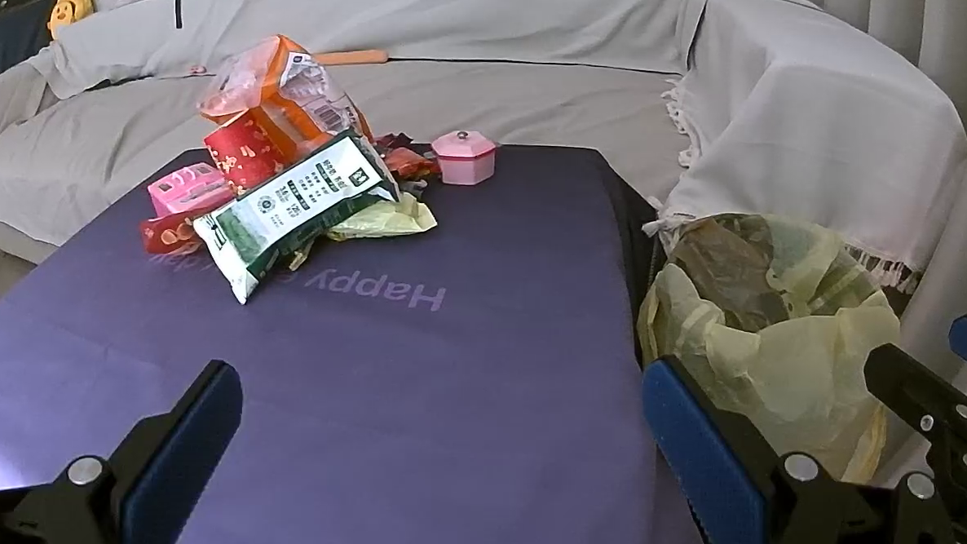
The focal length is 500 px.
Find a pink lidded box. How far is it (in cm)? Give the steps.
Position in the image: (463, 158)
Endpoints: (439, 166), (496, 148)
Span in pixels = √((496 − 439)² + (166 − 148)²) = 60 px
Actual span ≈ 6.2 cm
Distance from the camera = focal length × actual span / span in pixels = 500 × 6.2 / 60 = 51.7 cm
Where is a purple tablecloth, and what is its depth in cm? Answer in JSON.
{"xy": [364, 444], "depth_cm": 25.4}
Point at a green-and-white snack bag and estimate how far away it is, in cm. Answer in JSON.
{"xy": [298, 207], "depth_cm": 39.3}
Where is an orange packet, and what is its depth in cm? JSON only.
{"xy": [282, 93], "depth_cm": 40.6}
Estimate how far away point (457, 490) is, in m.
0.225
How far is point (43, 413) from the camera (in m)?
0.259
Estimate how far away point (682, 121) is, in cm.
69.3
